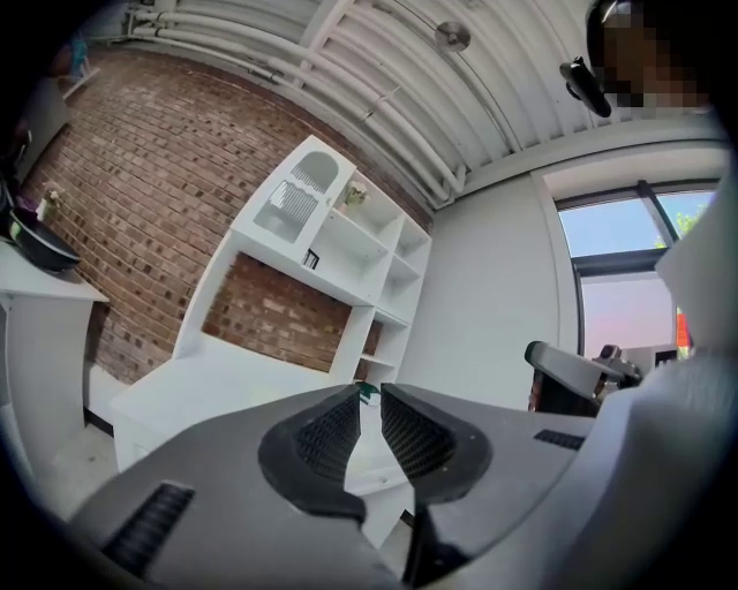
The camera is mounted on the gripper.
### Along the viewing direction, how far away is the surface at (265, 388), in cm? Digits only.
66.3

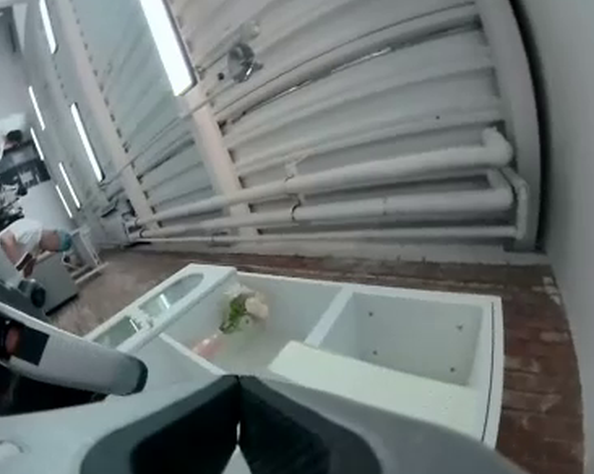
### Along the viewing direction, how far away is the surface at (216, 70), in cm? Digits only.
156.2

